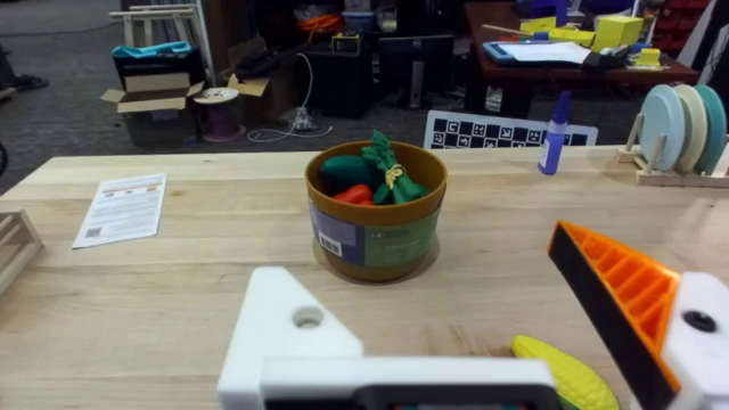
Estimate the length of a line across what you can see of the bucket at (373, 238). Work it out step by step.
Actual span ≈ 12.5 cm
Edges: (310, 211), (437, 211)
Apparent span = 437 - 310 = 127 px
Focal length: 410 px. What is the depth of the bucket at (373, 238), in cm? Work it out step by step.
Depth = focal length × actual span / apparent span = 410 × 12.5 / 127 = 40.4 cm
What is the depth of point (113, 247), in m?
0.483
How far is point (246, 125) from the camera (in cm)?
311.5
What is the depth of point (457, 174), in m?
0.607
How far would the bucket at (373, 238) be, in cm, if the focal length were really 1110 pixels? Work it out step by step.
Depth = focal length × actual span / apparent span = 1110 × 12.5 / 127 = 109.3 cm
